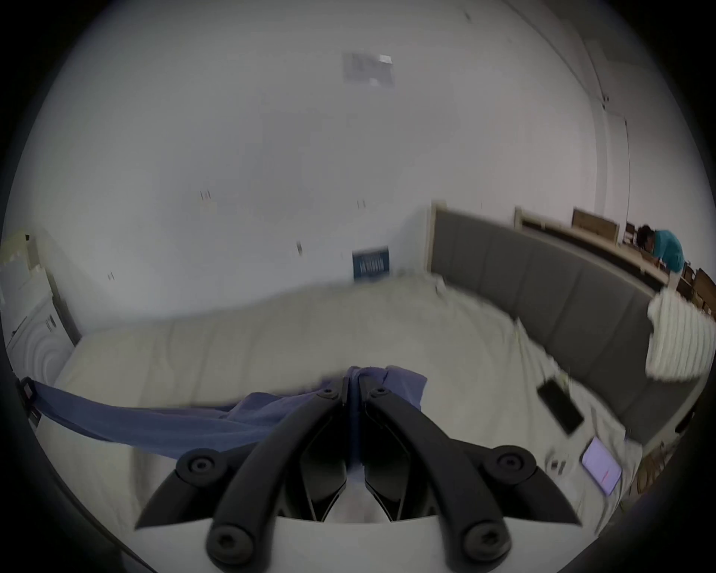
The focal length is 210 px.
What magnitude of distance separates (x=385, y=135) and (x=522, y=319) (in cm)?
83.9

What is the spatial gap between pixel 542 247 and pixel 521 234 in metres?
0.077

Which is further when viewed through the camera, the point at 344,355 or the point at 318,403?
the point at 344,355

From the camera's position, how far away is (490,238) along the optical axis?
0.581 m

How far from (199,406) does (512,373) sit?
736 millimetres

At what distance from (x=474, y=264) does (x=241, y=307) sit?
0.878m

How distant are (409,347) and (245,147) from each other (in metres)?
0.854

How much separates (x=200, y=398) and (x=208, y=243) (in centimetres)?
57.5

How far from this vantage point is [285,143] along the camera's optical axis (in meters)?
0.629

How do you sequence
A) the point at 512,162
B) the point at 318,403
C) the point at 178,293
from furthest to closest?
the point at 512,162 > the point at 178,293 > the point at 318,403

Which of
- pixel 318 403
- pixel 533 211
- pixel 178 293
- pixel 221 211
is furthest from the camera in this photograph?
pixel 533 211

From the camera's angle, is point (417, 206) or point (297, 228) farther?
point (417, 206)

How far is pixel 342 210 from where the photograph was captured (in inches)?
32.28

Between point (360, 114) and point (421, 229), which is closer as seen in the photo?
point (360, 114)

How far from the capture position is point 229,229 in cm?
69.4

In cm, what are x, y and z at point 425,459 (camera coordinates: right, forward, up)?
(1.9, 4.6, -4.9)

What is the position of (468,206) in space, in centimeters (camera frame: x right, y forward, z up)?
(60.8, 101.3, 44.3)

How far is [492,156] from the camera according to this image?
3.004 ft

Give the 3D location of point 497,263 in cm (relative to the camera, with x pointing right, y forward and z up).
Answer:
(43.5, 56.9, 7.3)

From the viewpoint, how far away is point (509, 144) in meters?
0.909

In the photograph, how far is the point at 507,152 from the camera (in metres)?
0.932

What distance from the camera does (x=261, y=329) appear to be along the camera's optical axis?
613 mm

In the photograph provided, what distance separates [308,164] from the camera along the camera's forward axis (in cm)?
69.5
